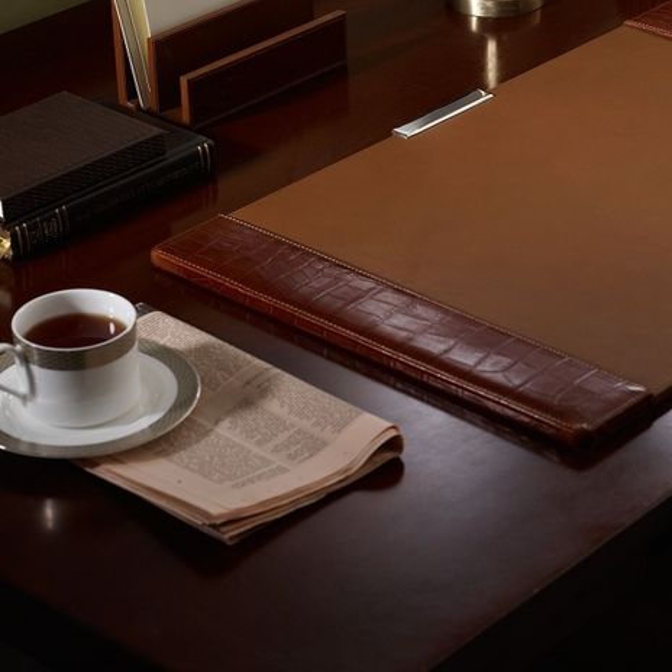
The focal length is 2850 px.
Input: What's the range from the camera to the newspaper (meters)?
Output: The newspaper sits about 1.85 metres away.
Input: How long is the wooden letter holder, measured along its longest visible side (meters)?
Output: My estimate is 0.18 metres.
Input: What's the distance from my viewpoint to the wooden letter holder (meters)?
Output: Approximately 2.22 metres.
